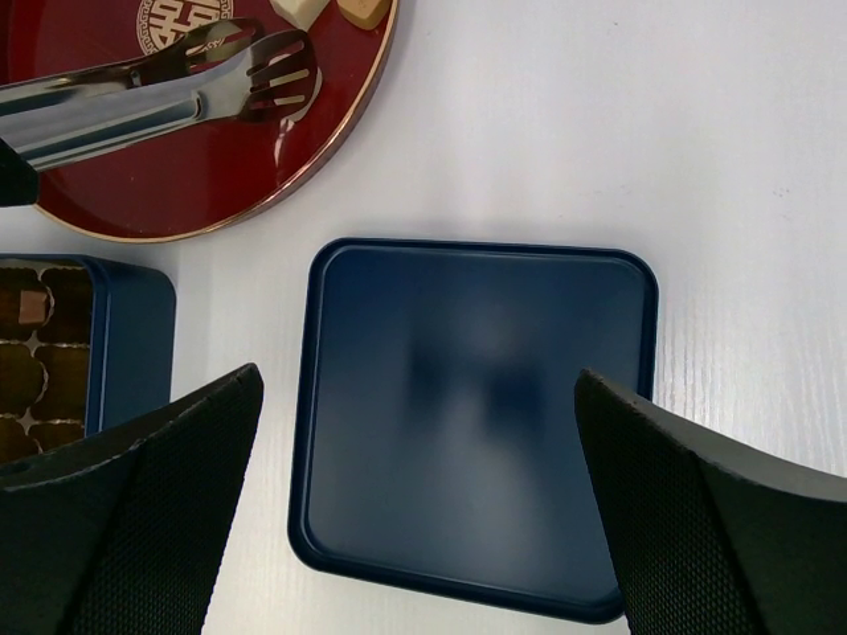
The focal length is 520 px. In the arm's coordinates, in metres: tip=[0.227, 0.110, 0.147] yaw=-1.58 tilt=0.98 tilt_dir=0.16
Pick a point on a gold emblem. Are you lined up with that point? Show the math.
Gold emblem: pixel (163, 19)
Where the gripper would land if it went straight down: (480, 371)
Error right in the image ≈ -0.203 m
Error up in the image ≈ 0.223 m
Image right, in the arm's axes = (cos(yaw), sin(yaw)) = (cos(-1.58), sin(-1.58)) = (-0.009, -1.000)
Image up, in the arm's axes = (-sin(yaw), cos(yaw)) = (1.000, -0.009)
Move = error right × image right + error up × image up = -0.203 × (-0.009, -1.000) + 0.223 × (1.000, -0.009) = (0.225, 0.201) m
New position = tip + move = (0.227, 0.110) + (0.225, 0.201) = (0.452, 0.311) m
Length of the move = √(0.225² + 0.201²) = 0.302 m
Lined up (within 0.02 m)? 0.302 ≥ 0.02, so no
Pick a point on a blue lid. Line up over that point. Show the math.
Blue lid: pixel (442, 482)
Where the gripper would land if it went straight down: (480, 371)
Error right in the image ≈ -0.021 m
Error up in the image ≈ -0.060 m
Image right, in the arm's axes = (cos(yaw), sin(yaw)) = (cos(-1.58), sin(-1.58)) = (-0.009, -1.000)
Image up, in the arm's axes = (-sin(yaw), cos(yaw)) = (1.000, -0.009)
Move = error right × image right + error up × image up = -0.021 × (-0.009, -1.000) + (-0.060) × (1.000, -0.009) = (-0.060, 0.022) m
New position = tip + move = (0.227, 0.110) + (-0.060, 0.022) = (0.167, 0.132) m
Length of the move = √((-0.060)² + 0.022²) = 0.064 m
Lined up before moving (within 0.02 m)? 0.064 ≥ 0.02, so no
